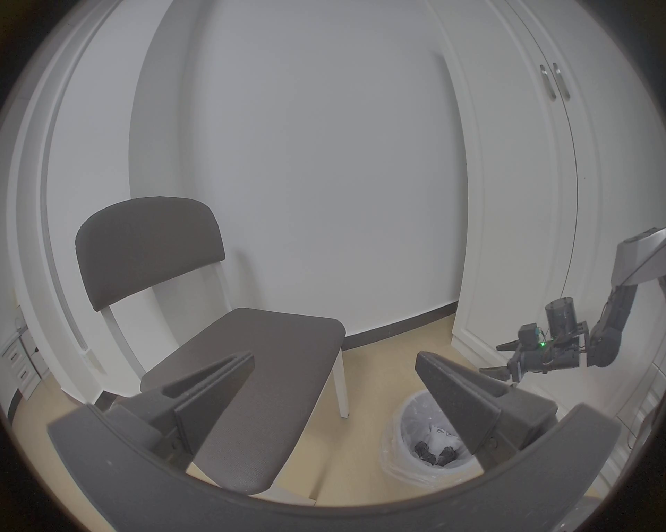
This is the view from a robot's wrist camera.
what depth is the spot at pixel (267, 402) at
[inches]
Answer:
8.6 inches
What distance separates the spot at pixel (415, 119) from the spot at pixel (281, 230), in inches?
Answer:
30.4 inches
What distance separates the spot at pixel (317, 181) from the camera, in inches?
Answer:
24.8 inches
For this image, determine the depth of the spot at pixel (191, 272). [inches]
Answer:
21.4 inches
How far from the camera would you say the spot at pixel (281, 230) is, in inches?
Answer:
25.7 inches
how far between the spot at pixel (317, 181) and the spot at pixel (328, 201)
[inches]
Answer:
3.3 inches
